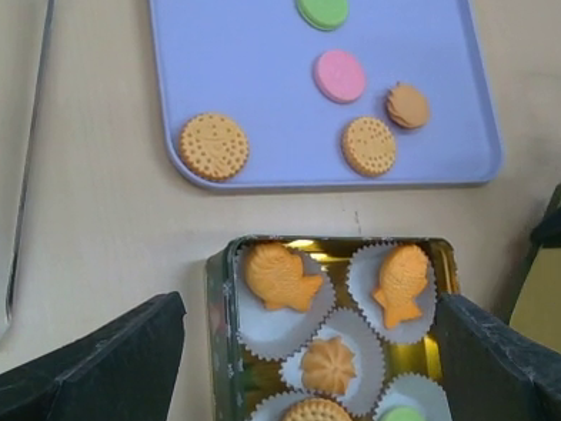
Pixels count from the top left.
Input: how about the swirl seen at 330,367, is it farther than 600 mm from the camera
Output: nope
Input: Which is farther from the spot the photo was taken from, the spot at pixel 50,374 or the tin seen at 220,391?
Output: tin seen at 220,391
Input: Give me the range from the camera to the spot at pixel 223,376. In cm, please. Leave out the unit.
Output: 33.0
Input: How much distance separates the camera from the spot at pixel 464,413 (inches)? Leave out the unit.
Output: 4.6
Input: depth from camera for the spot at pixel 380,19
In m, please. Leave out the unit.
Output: 0.495
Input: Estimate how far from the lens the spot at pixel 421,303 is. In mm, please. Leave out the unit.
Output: 406
